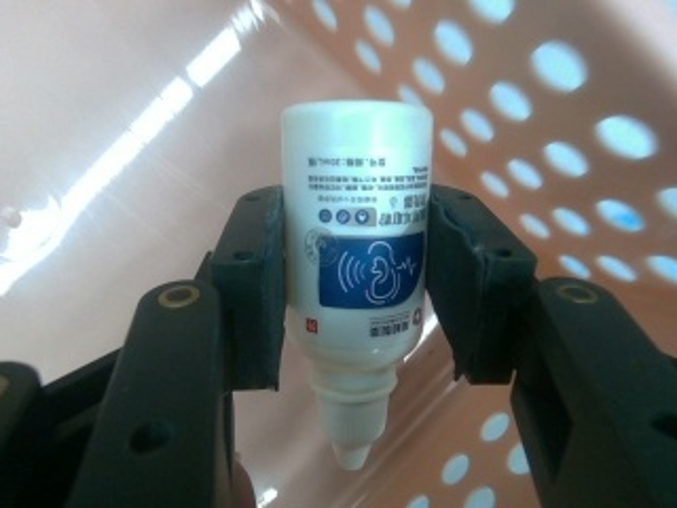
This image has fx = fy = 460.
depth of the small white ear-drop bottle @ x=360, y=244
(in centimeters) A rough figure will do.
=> From the lens, the small white ear-drop bottle @ x=360, y=244 is about 9 centimeters away.
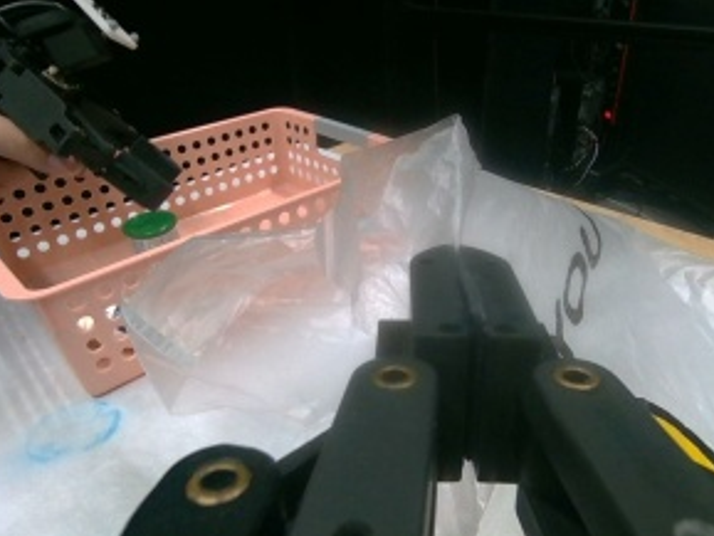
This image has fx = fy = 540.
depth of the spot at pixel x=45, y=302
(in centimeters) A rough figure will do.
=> From the lens, the spot at pixel x=45, y=302 is about 29 centimeters away.
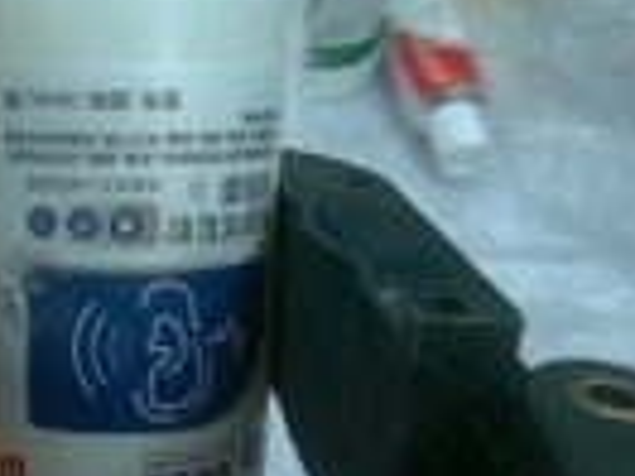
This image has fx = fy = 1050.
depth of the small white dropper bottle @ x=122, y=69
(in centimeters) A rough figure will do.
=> From the lens, the small white dropper bottle @ x=122, y=69 is about 8 centimeters away.
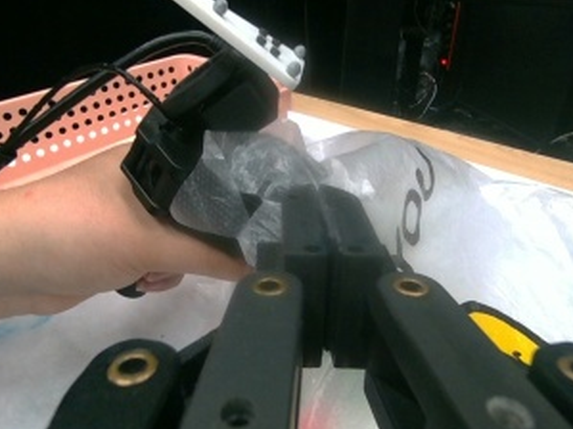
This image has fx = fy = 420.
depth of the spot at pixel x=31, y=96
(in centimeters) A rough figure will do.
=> From the lens, the spot at pixel x=31, y=96 is about 42 centimeters away.
